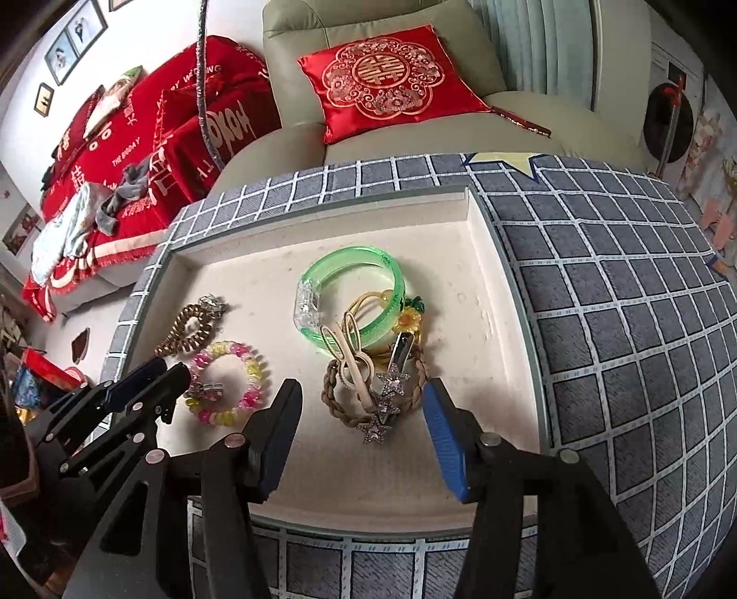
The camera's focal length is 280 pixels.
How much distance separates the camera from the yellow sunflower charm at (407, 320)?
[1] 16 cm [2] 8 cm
[1] 16 cm
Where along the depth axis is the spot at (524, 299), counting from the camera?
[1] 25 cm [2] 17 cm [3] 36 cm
[2] 17 cm
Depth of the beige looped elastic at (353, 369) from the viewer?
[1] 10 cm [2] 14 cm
[2] 14 cm
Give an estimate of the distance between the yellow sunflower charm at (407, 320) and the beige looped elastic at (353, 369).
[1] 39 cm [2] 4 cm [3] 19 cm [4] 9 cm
[2] 4 cm
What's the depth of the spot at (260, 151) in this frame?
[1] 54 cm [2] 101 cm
[1] 54 cm
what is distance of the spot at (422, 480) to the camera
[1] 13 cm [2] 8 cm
[1] 13 cm
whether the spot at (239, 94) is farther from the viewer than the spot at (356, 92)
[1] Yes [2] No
[1] Yes
